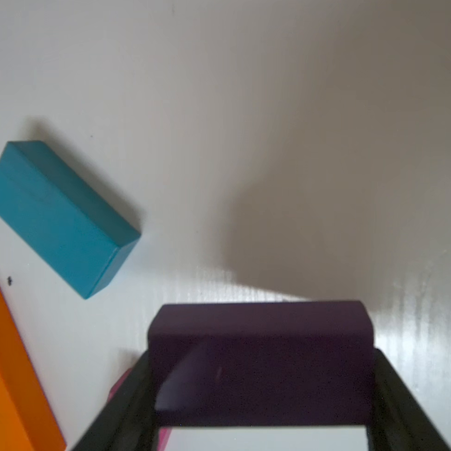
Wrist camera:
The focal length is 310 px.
Query: Please report the distance between the lens and the teal block at pixel (74,229). [millimetres]
Result: 121mm or so.
Query: How long is the purple block at pixel (259,357), measured along its longest visible side? [millimetres]
Result: Somewhere around 58mm.
Query: At what distance from the camera does the purple block at pixel (259,357) appear? [millimetres]
Result: 80mm.
